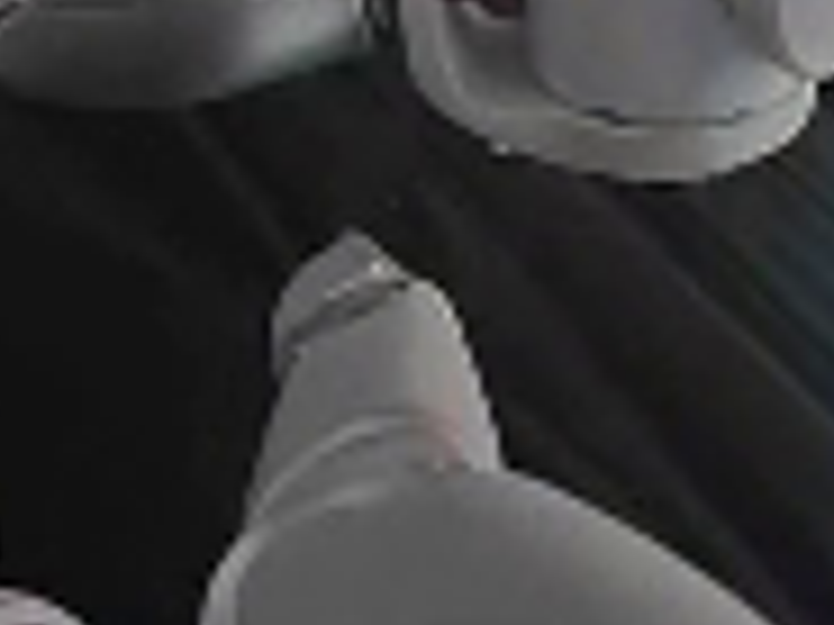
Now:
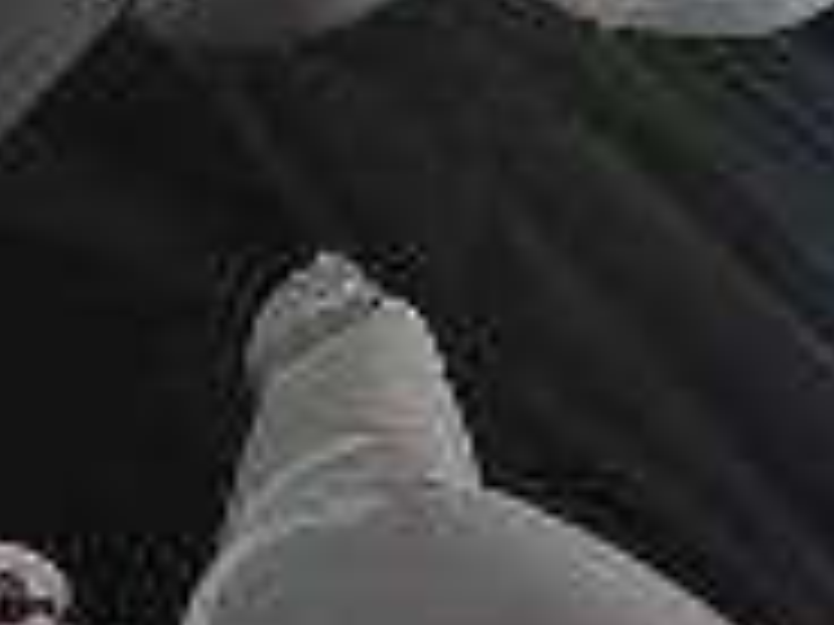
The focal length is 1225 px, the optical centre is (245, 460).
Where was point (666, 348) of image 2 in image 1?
[585, 326]
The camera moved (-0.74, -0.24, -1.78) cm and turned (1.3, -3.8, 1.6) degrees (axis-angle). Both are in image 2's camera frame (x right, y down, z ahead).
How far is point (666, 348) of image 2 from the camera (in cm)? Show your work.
Same point in image 1: (585, 326)
Lens distortion: too large to triangulate
Depth by eye ≈ 147.4 cm
